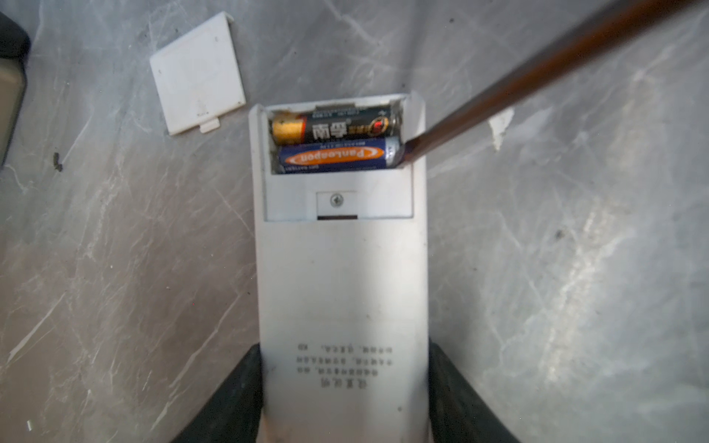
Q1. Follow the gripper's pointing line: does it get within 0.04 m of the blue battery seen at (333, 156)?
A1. No

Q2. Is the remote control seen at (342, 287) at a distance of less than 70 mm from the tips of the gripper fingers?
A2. Yes

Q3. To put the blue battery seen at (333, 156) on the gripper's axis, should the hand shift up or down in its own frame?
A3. The gripper should go up.

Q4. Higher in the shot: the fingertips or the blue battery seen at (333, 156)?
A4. The blue battery seen at (333, 156) is higher in the shot.

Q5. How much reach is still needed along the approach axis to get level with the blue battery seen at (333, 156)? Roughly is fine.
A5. 2 cm more.

